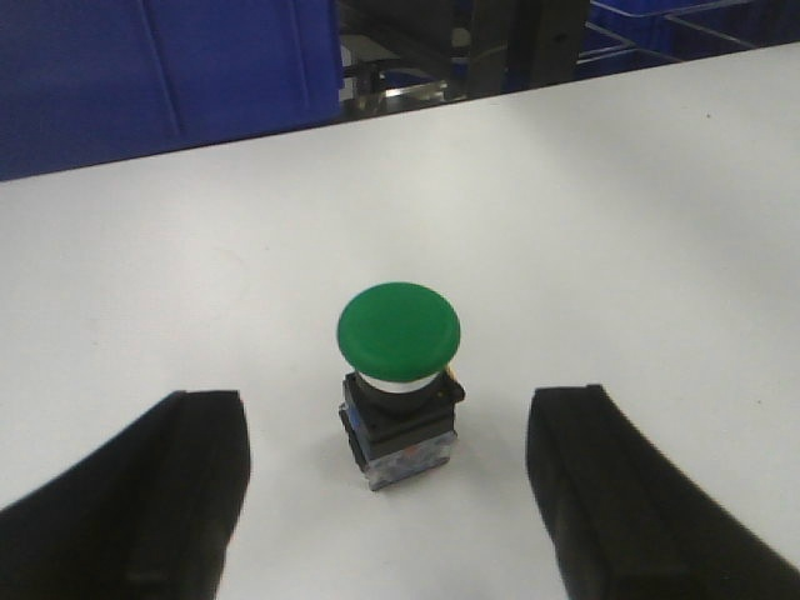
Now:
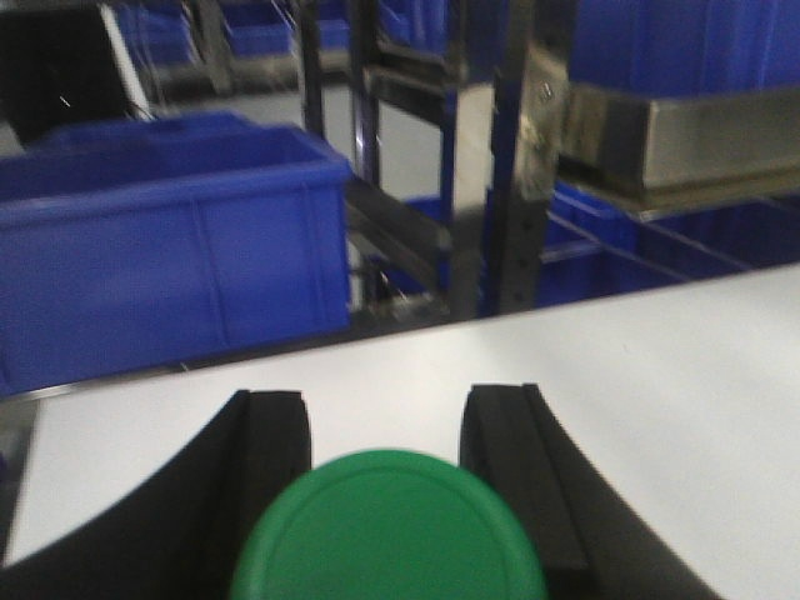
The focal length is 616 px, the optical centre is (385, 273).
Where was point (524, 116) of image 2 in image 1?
out of view
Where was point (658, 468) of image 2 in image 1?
[766, 249]
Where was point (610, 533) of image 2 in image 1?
on the gripper
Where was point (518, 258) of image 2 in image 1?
[553, 27]
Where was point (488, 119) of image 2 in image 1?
out of view
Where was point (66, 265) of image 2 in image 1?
out of view
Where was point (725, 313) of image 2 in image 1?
out of view
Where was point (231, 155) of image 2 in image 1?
out of view
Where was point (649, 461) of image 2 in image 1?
[753, 243]
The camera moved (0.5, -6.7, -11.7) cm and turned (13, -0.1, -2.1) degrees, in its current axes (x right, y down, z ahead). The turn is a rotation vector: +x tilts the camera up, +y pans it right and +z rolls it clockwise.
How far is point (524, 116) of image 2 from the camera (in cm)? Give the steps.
Match in image 1: out of view, so can't triangulate
Depth by eye ≈ 62.6 cm
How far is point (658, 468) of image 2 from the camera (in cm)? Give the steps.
Match in image 1: (766, 249)
Lens distortion: small
Without the rotation = (766, 249) rotated by (-13, 0.1, 2.1) degrees = (773, 405)
Shift in x = 773 - 658 = 115 px
Pixels from centre = 773 - 385 = 388 px
Depth = (focal length · move right - pixels from centre · move ahead) / shift = (616 · 0.5 - 388 · (-11.7)) / 115 = (308 - (-4539.6)) / 115 = 4847.6 / 115 = 42.2 cm
